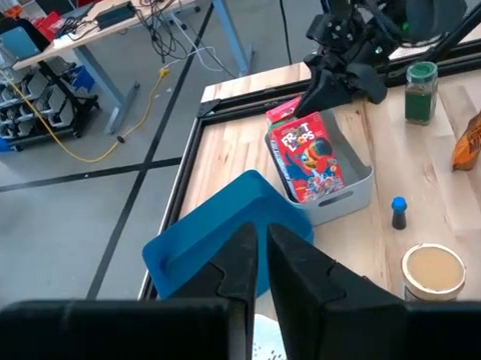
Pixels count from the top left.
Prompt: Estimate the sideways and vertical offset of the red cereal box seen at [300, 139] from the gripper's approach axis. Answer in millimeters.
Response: Aligning the claw with the red cereal box seen at [300, 139] in gripper coordinates takes 86 millimeters right and 45 millimeters down.

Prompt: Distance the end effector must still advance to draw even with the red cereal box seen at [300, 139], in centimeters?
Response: Looks like 36.4 centimeters.

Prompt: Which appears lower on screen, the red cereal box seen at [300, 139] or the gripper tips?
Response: The gripper tips are lower in the photo.

